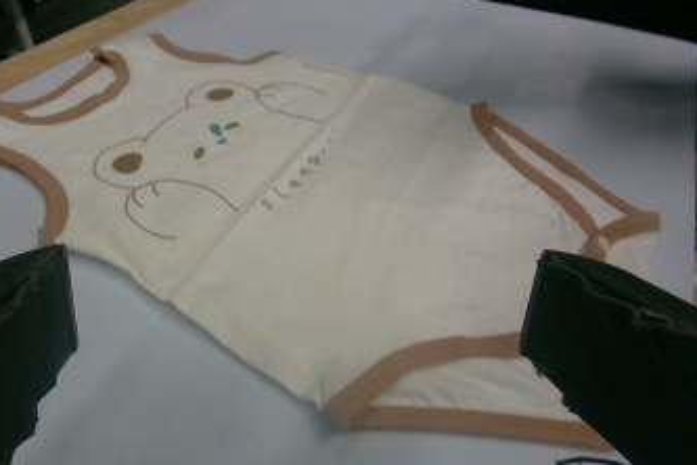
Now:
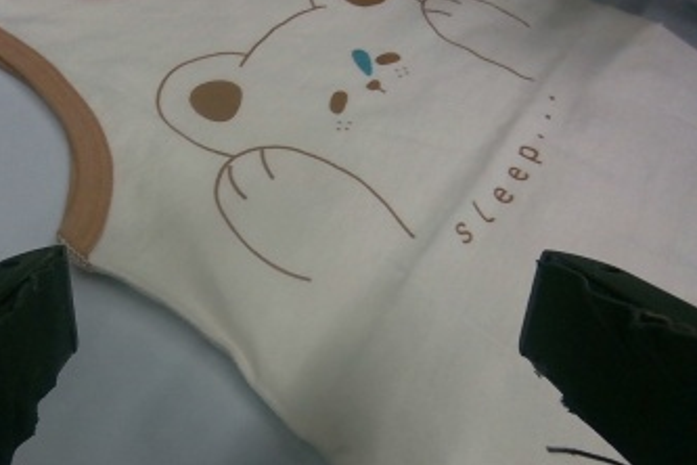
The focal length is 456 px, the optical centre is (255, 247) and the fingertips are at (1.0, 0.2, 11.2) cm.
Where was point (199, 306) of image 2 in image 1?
[114, 255]
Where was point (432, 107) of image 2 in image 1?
[256, 146]
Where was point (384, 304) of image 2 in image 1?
[215, 242]
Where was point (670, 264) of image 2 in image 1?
[394, 203]
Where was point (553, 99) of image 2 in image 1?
[334, 130]
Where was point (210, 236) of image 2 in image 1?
[121, 226]
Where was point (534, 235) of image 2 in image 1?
[310, 200]
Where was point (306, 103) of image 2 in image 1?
[180, 156]
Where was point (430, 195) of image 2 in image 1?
[248, 190]
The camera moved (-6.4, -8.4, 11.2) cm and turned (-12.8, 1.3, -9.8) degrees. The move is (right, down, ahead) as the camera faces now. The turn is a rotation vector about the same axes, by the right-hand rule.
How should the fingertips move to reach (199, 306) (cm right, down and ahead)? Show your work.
Same point in image 1: (114, 255)
Lens distortion: small
Corrected for the turn = (114, 255) rotated by (12.8, -1.3, 9.8) degrees = (108, 126)
Disparity in y = 126 - 306 = -180 px
Pixels from centre = 126 - 247 = -121 px
Depth = (focal length × move down - pixels from centre × move ahead) / disparity = (456 × (-8.4) - (-121) × 11.2) / (-180) = (-3830.4 - (-1355.2)) / (-180) = -2475.2 / (-180) = 13.8 cm
Right of the camera = (x - centre x) × depth / focal length = (199 - 255) × 13.8 / 456 = -1.7 cm
Down from the camera = (y - centre y) × depth / focal length = (306 - 247) × 13.8 / 456 = 1.8 cm
From the fingertips = (right, down, depth) - fingertips = (-1.7, 1.8, 13.8) - (1.0, 0.2, 11.2) = (-2.7, 1.6, 2.6) cm
Between the fingers? no
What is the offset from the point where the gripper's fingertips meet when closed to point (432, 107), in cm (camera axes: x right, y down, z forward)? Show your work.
Same point in image 1: (256, 146)
Lens distortion: small
Corrected for the turn = (256, 146) rotated by (12.8, -1.3, 9.8) degrees = (273, 33)
Disparity in x = 273 - 432 = -159 px
Pixels from centre = 273 - 255 = 18 px
Depth = (focal length × move right - pixels from centre × move ahead) / disparity = (456 × (-6.4) - 18 × 11.2) / (-159) = (-2918.4 - 201.6) / (-159) = -3120 / (-159) = 19.6 cm
Right of the camera = (x - centre x) × depth / focal length = (432 - 255) × 19.6 / 456 = 7.6 cm
Down from the camera = (y - centre y) × depth / focal length = (107 - 247) × 19.6 / 456 = -6.0 cm
From the fingertips = (right, down, depth) - fingertips = (7.6, -6.0, 19.6) - (1.0, 0.2, 11.2) = (6.6, -6.2, 8.4) cm
Between the fingers? no
